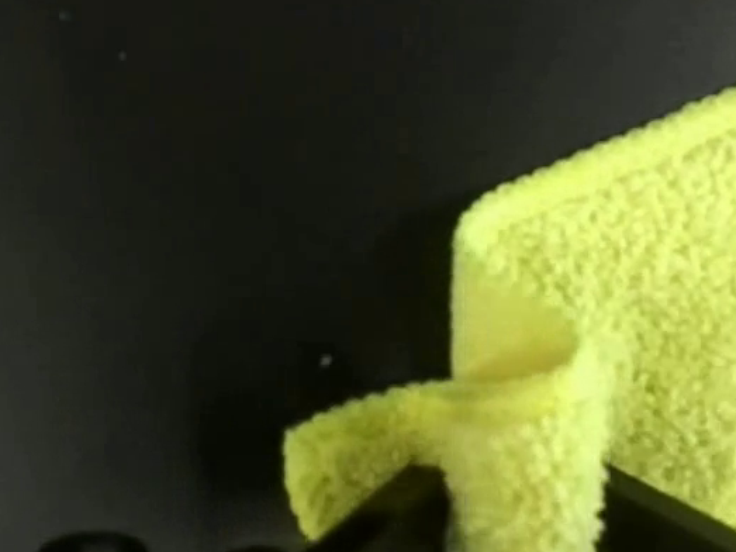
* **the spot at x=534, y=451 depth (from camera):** 0.145 m
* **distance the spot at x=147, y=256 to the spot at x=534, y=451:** 0.064 m
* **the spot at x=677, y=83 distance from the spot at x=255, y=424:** 0.082 m
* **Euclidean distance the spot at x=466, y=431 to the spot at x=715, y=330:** 0.045 m
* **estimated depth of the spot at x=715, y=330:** 0.162 m
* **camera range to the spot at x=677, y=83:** 0.159 m
